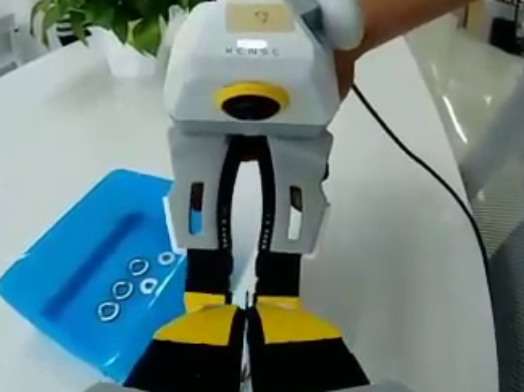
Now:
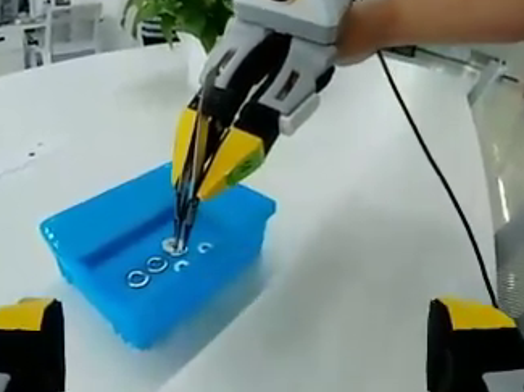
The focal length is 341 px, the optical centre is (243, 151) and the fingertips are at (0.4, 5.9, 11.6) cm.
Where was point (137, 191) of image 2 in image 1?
[86, 213]
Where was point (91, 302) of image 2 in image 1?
[67, 349]
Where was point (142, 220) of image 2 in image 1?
[97, 244]
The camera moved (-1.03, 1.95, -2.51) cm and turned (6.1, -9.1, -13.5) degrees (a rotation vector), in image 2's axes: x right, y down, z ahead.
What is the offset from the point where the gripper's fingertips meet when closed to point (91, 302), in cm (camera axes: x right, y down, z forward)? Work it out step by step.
Match in image 1: (67, 349)
Lens distortion: too large to triangulate
Depth ≈ 21.8 cm
Right of the camera ≈ -11.4 cm
Down from the camera ≈ 11.3 cm
Offset = (right, down, depth) − fingertips = (-11.4, 11.3, 21.8) − (0.4, 5.9, 11.6) = (-11.8, 5.4, 10.2) cm
Between the fingers? no
